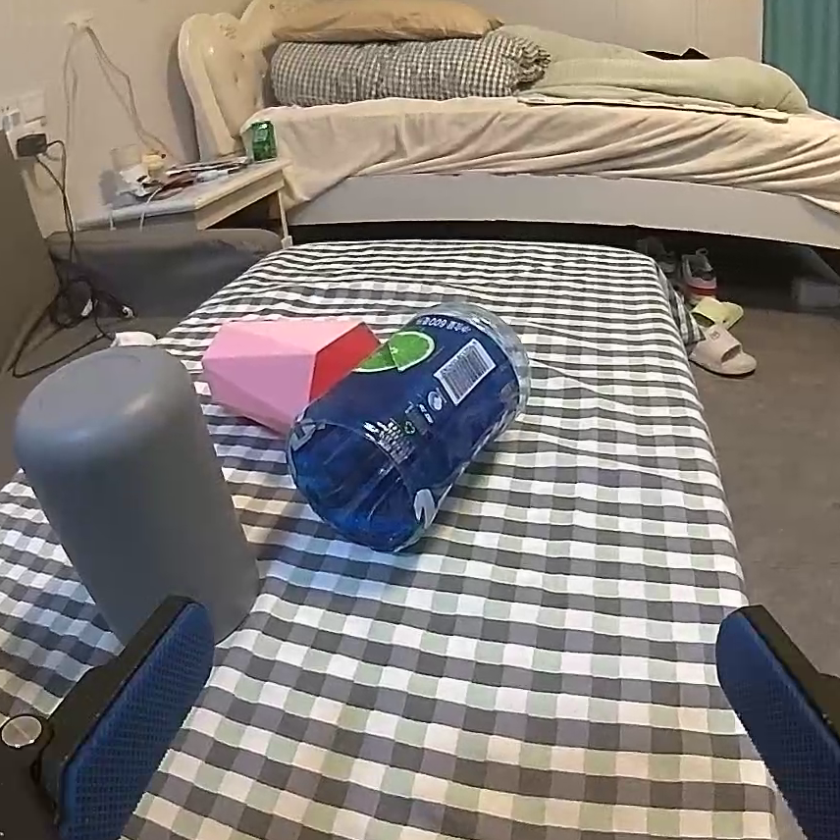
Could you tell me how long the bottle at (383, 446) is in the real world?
11.8 cm
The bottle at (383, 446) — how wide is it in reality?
5.9 cm
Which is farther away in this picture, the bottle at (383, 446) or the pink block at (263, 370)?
the pink block
